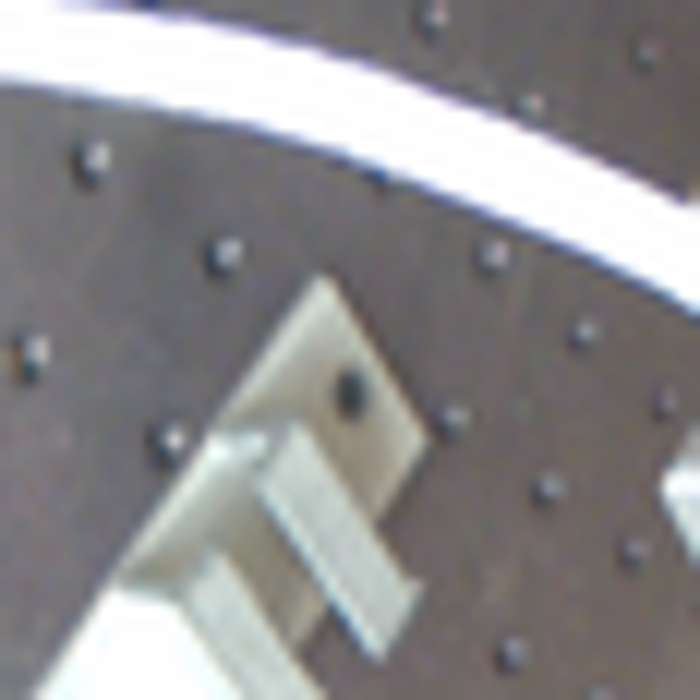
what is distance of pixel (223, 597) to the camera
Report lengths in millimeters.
173 mm
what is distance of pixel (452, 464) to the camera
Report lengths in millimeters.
228 mm
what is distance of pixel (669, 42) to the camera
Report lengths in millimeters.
267 mm
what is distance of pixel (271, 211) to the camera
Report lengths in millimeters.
211 mm
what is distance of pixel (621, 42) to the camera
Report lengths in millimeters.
259 mm
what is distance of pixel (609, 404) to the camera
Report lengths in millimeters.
249 mm
